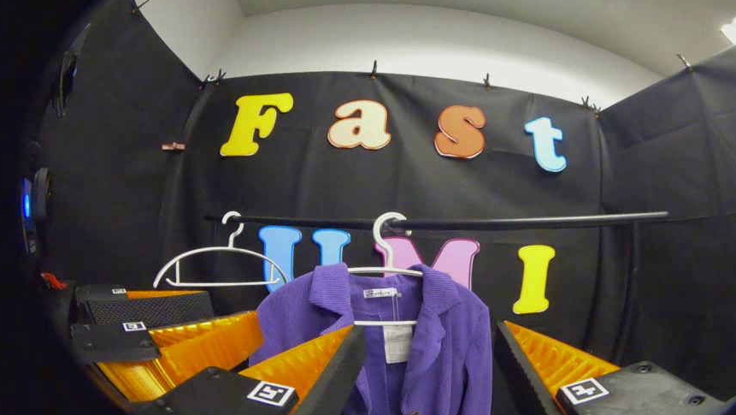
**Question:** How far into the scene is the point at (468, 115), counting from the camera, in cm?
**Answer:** 98.2

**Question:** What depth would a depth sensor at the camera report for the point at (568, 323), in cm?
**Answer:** 75.4

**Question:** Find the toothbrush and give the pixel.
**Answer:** not visible

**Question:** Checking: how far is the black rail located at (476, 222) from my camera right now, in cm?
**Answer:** 33.2

